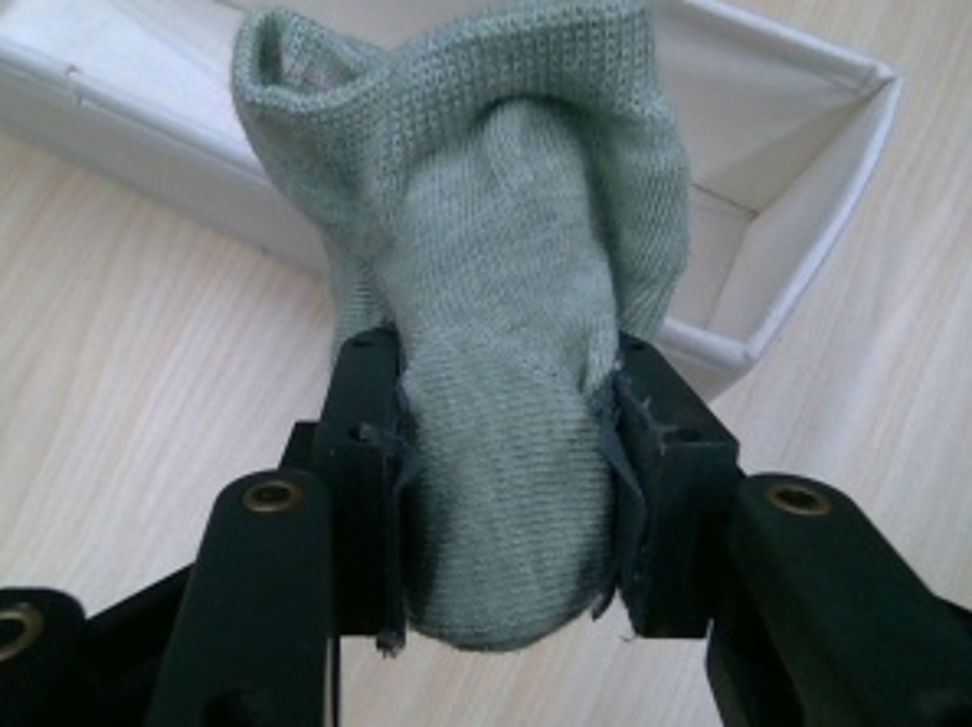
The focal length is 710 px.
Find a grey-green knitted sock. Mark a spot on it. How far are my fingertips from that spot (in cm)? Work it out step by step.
Where the fingertips would meet: at (492, 398), depth ~ 11.4 cm
Grey-green knitted sock: at (492, 286), depth ~ 9.5 cm
Ahead = object depth - fingertip depth = 9.5 - 11.4 = -1.9 cm
Right of the fingertips ~ -0.2 cm
Down from the fingertips ~ -1.6 cm
Straight-line distance = sqrt(ahead**2 + right**2 + down**2) = sqrt((-1.9)**2 + (-0.2)**2 + (-1.6)**2) = 2.5 cm
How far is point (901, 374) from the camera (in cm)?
27.5
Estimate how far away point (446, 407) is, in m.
0.089
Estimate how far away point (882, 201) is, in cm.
29.4
